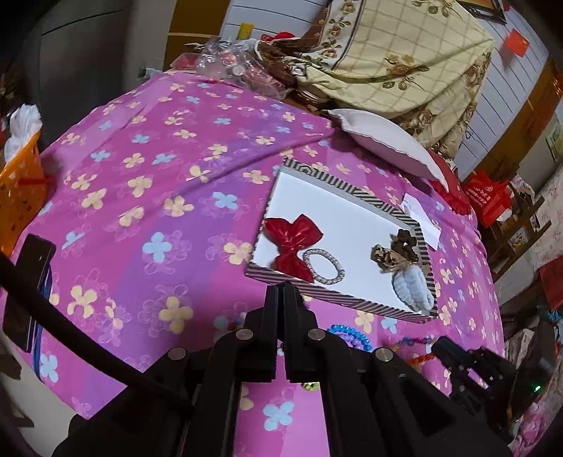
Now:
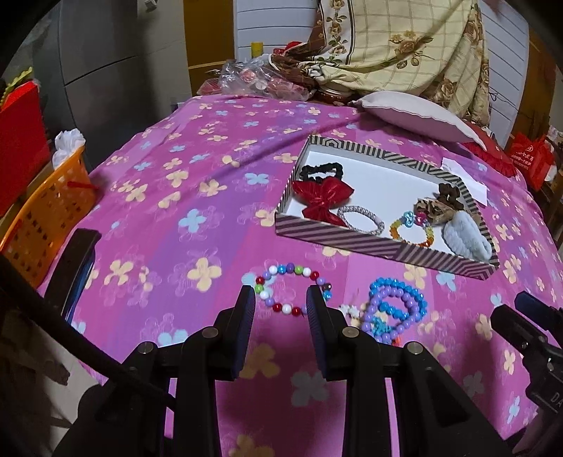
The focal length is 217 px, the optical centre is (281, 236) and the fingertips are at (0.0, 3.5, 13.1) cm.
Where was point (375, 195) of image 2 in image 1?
[340, 235]
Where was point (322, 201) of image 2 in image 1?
[292, 246]
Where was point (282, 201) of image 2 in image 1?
[254, 242]
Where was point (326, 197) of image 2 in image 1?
[296, 241]
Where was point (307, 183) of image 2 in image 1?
[278, 220]
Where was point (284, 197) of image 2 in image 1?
[256, 237]
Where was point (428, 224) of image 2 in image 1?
[381, 270]
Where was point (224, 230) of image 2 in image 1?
[192, 264]
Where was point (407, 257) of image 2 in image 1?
[361, 307]
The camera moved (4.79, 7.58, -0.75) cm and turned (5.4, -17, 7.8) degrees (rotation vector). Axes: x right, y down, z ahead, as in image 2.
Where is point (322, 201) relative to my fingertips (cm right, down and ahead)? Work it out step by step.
Same point in image 1: (292, 246)
Lens distortion: small
Without the rotation = (292, 246) rotated by (-5.4, 17, -7.8) degrees = (363, 262)
Parallax in y = 262 − 201 = 61 px
Pixels from centre = 262 − 236 = 26 px
Depth = (focal length × move down − pixels from centre × move ahead) / parallax = (217 × 7.58 − 26 × (-0.75)) / 61 = (1644.86 − (-19.5)) / 61 = 1664.36 / 61 = 27.3 cm
Right of the camera = (x − centre x) × depth / focal length = (322 − 281) × 27.3 / 217 = 5.2 cm
Down from the camera = (y − centre y) × depth / focal length = (201 − 236) × 27.3 / 217 = -4.4 cm
From the fingertips = (right, down, depth) − fingertips = (5.2, -4.4, 27.3) − (0.0, 3.5, 13.1) = (5.2, -7.9, 14.2) cm
Between the fingers? no
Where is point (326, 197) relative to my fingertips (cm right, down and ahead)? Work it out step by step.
Same point in image 1: (296, 241)
Lens distortion: small
Without the rotation = (296, 241) rotated by (-5.4, 17, -7.8) degrees = (366, 256)
Parallax in y = 256 − 197 = 59 px
Pixels from centre = 256 − 236 = 20 px
Depth = (focal length × move down − pixels from centre × move ahead) / parallax = (217 × 7.58 − 20 × (-0.75)) / 59 = (1644.86 − (-15)) / 59 = 1659.86 / 59 = 28.1 cm
Right of the camera ≈ 6.0 cm
Down from the camera ≈ -5.2 cm
From the fingertips = (right, down, depth) − fingertips = (6.0, -5.2, 28.1) − (0.0, 3.5, 13.1) = (6.0, -8.7, 15.0) cm
Between the fingers? no
